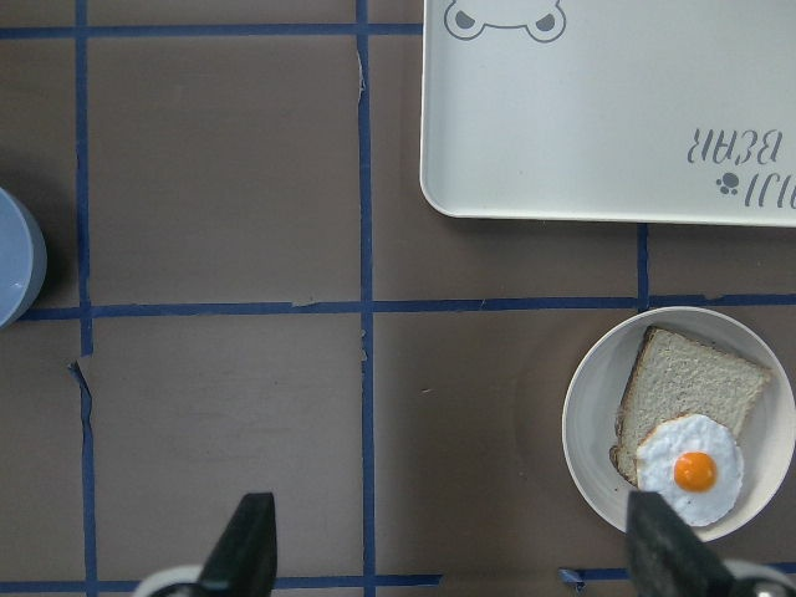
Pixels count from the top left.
Would the gripper still be short of the plate at (766,440) after advancing 70 centimetres in the direction it points?
A) Yes B) No
B)
Determine if the plate at (766,440) is positioned left of the end effector.
A) Yes B) No
B)
How far is the bread at (680,376) from where the fingertips are?
A) 210 centimetres B) 39 centimetres C) 68 centimetres D) 120 centimetres
B)
